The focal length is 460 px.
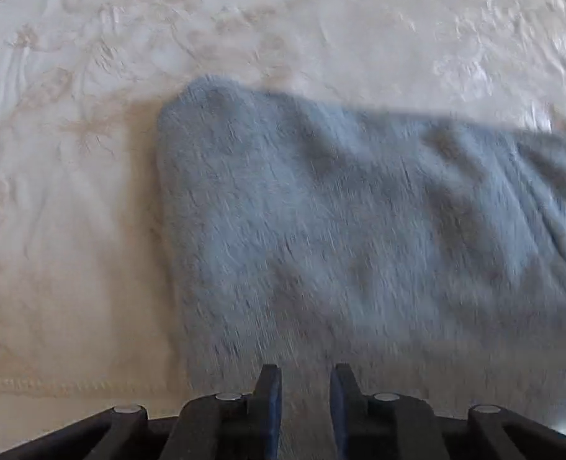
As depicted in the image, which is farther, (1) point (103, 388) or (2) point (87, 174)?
(2) point (87, 174)

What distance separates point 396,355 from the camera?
0.615 ft

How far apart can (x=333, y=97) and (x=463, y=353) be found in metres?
0.17

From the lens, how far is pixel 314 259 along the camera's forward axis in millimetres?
212

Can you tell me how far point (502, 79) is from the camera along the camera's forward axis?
30.1cm

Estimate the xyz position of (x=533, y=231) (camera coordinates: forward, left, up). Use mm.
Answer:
(227, -137, 2)

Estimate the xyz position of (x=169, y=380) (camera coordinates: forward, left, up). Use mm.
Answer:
(184, 49, -63)

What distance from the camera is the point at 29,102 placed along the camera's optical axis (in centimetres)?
27.0

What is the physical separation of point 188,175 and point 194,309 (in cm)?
7.2

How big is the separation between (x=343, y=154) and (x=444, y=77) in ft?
0.37

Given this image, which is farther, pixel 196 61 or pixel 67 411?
pixel 196 61

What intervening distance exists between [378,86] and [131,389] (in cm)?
22.7

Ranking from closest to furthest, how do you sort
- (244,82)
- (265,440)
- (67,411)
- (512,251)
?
(265,440) < (67,411) < (512,251) < (244,82)

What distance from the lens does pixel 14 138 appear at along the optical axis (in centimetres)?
25.2

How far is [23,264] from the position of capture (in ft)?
0.68

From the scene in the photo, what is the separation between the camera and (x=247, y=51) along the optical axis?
0.30m

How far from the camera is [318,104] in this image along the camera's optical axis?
0.27 meters

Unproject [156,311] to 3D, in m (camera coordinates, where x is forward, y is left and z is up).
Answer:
(0.200, 0.057, -0.036)

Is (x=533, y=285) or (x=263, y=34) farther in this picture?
(x=263, y=34)

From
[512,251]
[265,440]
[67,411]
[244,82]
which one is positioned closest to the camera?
[265,440]

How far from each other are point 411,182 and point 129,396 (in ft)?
0.57

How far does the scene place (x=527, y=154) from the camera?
0.26 metres

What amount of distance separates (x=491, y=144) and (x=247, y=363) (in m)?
0.19
